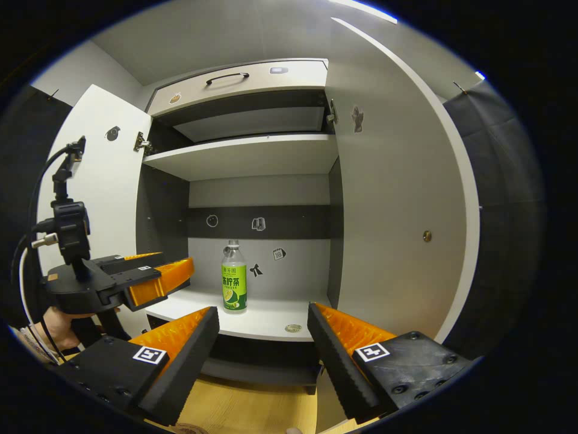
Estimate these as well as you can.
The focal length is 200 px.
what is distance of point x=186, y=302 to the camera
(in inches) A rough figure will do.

17 inches.

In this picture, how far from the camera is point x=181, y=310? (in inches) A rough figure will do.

15 inches.

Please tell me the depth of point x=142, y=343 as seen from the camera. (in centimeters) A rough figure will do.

6 centimeters.

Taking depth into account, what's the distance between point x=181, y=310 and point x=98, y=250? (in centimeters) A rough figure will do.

27 centimeters.

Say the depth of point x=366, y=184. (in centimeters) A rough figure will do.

22 centimeters.

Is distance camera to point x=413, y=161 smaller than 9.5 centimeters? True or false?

False.

